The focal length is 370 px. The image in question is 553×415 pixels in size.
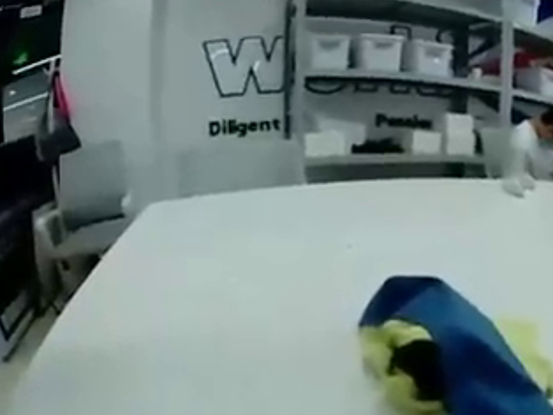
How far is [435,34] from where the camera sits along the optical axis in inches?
110.33

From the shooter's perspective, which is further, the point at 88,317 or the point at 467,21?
the point at 467,21

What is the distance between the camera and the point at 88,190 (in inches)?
84.26

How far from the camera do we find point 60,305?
216.4cm

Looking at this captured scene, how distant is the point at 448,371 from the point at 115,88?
263.2 centimetres

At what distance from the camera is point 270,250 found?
2.139 feet

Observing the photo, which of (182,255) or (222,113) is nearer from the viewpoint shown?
(182,255)

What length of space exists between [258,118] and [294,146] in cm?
153.4

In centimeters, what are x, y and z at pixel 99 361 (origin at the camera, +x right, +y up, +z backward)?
(-21.4, -16.0, -37.2)

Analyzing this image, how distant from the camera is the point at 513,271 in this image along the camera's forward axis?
1.606ft

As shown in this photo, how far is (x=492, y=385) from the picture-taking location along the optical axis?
22.4cm

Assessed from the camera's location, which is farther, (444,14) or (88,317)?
(444,14)

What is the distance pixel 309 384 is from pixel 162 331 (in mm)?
204

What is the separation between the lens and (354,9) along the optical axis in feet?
7.987

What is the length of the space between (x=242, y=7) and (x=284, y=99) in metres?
0.825

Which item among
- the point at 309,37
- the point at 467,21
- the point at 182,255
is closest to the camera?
the point at 182,255

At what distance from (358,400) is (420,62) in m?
2.442

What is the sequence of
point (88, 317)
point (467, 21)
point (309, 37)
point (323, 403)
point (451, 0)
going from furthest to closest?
point (451, 0)
point (467, 21)
point (309, 37)
point (88, 317)
point (323, 403)

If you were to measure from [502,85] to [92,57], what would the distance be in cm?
288.5

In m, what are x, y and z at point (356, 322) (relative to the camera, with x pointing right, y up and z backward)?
(0.090, -0.130, -0.402)

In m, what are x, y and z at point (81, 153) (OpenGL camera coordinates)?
(-1.247, 0.392, -2.138)

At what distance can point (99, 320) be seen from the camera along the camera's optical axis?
0.463 m

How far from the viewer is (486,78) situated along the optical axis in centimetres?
248.7
